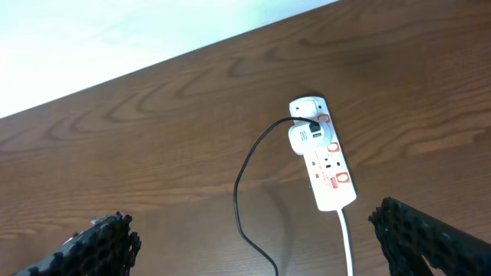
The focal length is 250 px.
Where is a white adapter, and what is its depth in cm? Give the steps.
Position in the image: (314, 141)
Endpoints: (300, 98), (349, 245)
Size in pixels = √((349 − 300)² + (245 − 98)²) = 155 px
Actual size ≈ 26.7 cm
Depth = focal length × actual size ÷ size in pixels = 250 × 26.7 ÷ 155 = 43.1 cm
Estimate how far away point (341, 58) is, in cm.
50.3
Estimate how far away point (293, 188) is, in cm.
46.0
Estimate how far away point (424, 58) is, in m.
0.460
